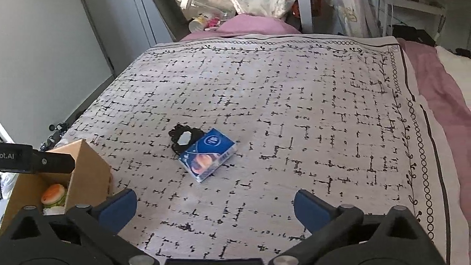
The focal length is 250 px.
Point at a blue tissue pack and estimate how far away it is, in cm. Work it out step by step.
Pixel: (211, 151)
Edges: (188, 170), (228, 137)
Size in pixels = sqrt((228 - 188)^2 + (170 - 137)^2) = 52 px
True size ≈ 7.2 cm
Depth = focal length * true size / size in pixels = 250 * 7.2 / 52 = 34.6 cm
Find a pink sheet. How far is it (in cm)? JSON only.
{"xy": [243, 24], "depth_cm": 73.4}
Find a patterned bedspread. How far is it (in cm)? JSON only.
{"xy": [331, 117], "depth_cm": 36.0}
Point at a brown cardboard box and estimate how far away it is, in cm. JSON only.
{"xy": [89, 181], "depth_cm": 31.0}
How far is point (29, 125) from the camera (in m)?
1.16
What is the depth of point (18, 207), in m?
0.29
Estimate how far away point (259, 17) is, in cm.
73.7
